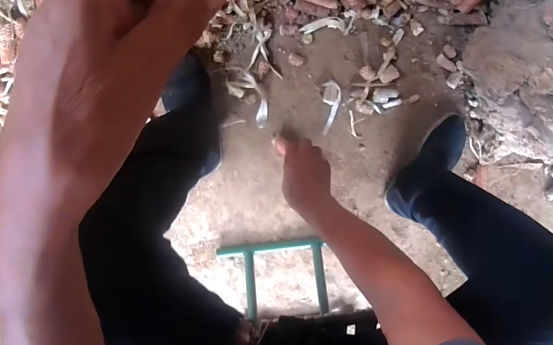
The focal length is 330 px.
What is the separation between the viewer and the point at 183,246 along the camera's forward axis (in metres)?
0.76

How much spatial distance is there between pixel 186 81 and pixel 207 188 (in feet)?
0.80

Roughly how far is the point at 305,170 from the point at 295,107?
178 mm

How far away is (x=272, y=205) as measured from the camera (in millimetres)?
741

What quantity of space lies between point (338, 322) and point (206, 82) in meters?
0.51

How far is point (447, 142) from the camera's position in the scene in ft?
2.12

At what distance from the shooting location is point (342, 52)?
2.147 ft

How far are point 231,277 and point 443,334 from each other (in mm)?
597

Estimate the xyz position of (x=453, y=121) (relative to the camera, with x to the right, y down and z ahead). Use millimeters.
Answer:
(387, -125, 661)

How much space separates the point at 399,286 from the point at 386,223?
1.429 ft

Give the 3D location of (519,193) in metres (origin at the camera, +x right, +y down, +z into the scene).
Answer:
(0.658, 0.029, 0.732)

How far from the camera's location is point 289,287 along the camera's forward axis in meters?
0.80

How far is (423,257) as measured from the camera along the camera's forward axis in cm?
78.7

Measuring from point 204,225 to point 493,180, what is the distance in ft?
2.39

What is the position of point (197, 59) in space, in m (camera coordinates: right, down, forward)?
(-0.159, -0.230, 0.630)

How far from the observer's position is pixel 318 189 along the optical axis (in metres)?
0.55

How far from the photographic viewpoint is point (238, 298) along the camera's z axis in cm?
78.6

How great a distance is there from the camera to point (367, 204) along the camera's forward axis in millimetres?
738
